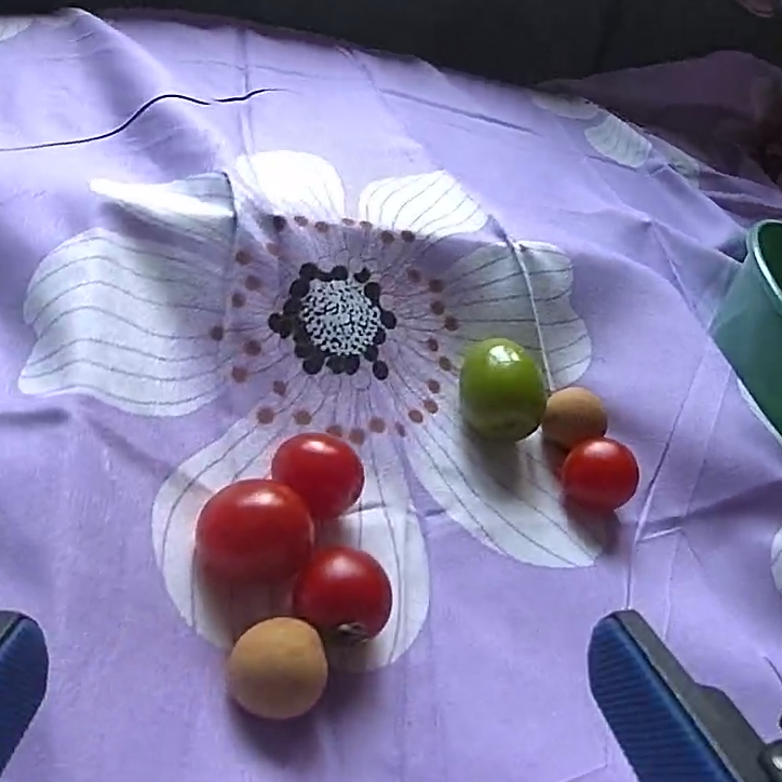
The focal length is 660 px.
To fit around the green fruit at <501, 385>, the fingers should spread 3.1 centimeters.
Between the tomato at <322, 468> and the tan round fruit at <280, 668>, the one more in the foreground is the tan round fruit.
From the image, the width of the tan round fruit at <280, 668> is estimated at 2.4 centimeters.
